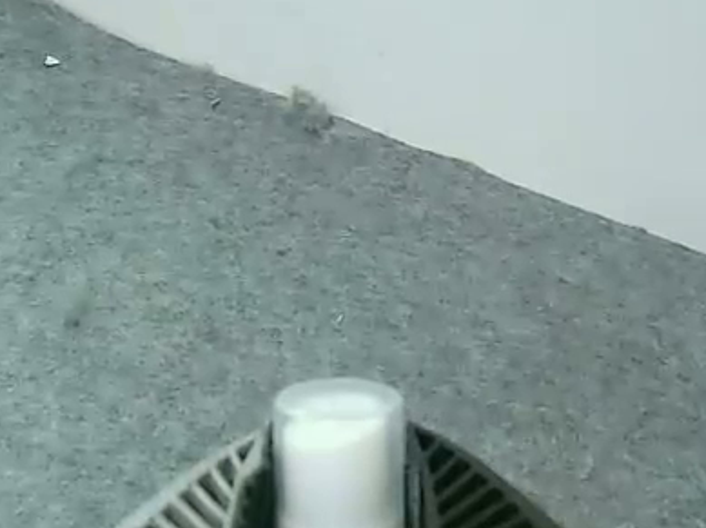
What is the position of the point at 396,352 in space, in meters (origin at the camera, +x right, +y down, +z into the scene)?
(0.017, 0.036, 0.326)

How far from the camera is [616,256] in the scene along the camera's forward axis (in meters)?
0.387

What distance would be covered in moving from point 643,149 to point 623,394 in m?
0.162

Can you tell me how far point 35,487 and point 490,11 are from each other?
0.312 meters

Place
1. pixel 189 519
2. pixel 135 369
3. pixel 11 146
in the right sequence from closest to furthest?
pixel 189 519 < pixel 135 369 < pixel 11 146

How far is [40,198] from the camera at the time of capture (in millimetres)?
367

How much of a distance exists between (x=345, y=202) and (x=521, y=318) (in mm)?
101

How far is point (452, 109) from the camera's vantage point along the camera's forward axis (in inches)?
18.18

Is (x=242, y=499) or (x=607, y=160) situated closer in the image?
(x=242, y=499)

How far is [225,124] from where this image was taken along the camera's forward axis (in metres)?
0.420

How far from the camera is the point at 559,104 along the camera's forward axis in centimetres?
44.0

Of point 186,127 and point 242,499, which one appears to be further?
point 186,127

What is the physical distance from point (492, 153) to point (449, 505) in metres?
0.373

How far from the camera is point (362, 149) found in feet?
1.381

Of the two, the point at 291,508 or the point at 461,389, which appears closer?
the point at 291,508

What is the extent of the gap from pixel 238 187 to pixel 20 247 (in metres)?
0.097

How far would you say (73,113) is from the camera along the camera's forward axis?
1.347ft

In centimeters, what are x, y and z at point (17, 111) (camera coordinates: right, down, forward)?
(-16.0, -7.2, 40.7)

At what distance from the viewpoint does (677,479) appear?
0.301m

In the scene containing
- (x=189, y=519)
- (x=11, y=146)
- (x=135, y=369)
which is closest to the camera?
(x=189, y=519)

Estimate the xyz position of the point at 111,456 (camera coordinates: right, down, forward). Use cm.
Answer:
(-8.3, 6.6, 28.1)

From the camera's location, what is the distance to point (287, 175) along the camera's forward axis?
398 millimetres
